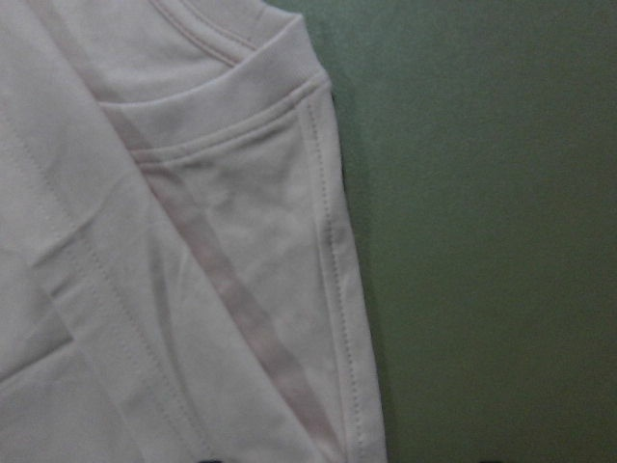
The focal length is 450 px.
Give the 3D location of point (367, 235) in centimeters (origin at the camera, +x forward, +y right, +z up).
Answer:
(14.2, 1.9, -0.2)

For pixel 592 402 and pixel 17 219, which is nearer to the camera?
pixel 592 402

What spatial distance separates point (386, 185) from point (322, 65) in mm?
44

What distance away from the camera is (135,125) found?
0.496ft

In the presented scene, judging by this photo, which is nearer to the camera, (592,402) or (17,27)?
(592,402)

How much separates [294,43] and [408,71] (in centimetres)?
3.8

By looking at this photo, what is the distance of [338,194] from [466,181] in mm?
40

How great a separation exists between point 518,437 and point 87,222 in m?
0.155

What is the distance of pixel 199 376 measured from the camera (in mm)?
146

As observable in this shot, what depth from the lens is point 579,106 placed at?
0.136 meters

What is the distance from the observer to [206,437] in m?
0.146

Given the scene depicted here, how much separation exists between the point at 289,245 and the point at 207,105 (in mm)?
54

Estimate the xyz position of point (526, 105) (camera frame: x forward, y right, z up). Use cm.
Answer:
(13.8, 6.7, 3.9)

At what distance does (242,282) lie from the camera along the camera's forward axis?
146 millimetres

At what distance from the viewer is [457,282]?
13.9 cm

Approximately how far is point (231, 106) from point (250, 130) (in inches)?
0.40

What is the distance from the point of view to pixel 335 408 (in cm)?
14.2

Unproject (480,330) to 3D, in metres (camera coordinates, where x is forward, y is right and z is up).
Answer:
(0.138, 0.053, -0.031)

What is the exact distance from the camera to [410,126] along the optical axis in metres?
0.142

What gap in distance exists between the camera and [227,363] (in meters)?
0.145
